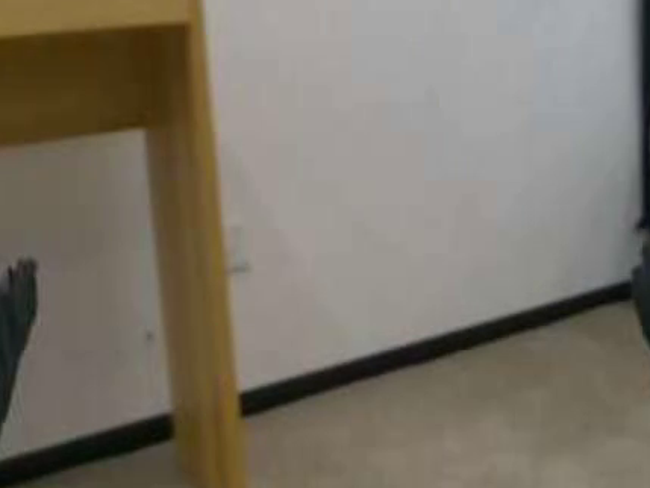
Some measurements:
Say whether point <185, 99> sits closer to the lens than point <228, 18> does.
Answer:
Yes.
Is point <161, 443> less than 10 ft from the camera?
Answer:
Yes.
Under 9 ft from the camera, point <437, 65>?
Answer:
Yes.
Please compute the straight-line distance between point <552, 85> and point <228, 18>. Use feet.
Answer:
roughly 3.3 ft
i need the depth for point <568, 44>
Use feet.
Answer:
Its depth is about 7.3 ft.
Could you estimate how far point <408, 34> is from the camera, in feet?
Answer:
Point <408, 34> sits about 6.5 ft away.
